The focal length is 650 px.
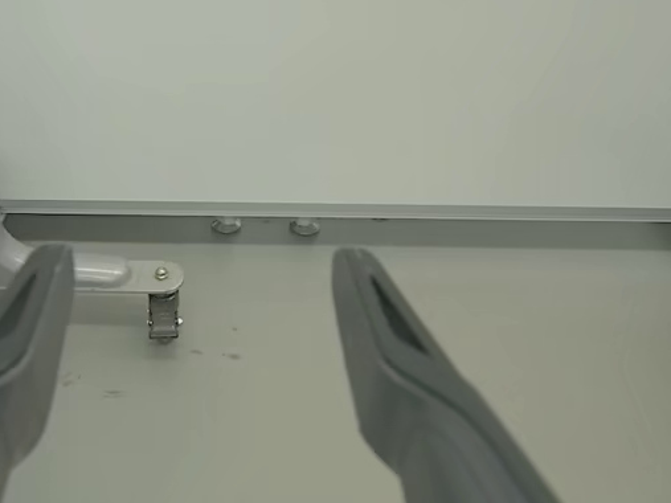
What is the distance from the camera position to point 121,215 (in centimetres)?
74.8

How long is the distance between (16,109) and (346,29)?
1.149 feet

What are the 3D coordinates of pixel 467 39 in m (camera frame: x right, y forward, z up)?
(0.128, 0.672, 0.210)

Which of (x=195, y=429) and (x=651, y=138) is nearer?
(x=195, y=429)

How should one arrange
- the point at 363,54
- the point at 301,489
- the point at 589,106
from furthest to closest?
the point at 589,106 > the point at 363,54 > the point at 301,489

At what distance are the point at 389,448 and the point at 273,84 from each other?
61.1 centimetres

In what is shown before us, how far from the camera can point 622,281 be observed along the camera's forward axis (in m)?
0.867

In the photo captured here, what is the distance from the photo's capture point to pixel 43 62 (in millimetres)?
606

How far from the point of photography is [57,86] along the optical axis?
0.624 metres

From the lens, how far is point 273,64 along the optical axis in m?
0.652

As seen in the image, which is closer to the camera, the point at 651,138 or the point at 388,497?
the point at 388,497

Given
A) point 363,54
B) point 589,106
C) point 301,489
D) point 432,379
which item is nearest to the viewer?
point 432,379

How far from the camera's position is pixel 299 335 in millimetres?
723

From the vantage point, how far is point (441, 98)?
2.337 feet

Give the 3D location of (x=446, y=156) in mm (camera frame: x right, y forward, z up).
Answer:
(121, 762, 107)

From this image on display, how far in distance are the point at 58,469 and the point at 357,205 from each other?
1.447 feet

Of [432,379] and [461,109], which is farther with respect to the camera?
[461,109]

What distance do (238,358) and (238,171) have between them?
0.209 m

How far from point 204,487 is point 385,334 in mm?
531

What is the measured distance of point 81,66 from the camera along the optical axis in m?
0.616

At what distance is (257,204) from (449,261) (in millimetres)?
251

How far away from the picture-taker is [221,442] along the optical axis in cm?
60.8

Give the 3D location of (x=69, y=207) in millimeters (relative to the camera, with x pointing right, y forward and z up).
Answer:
(-311, 726, 54)
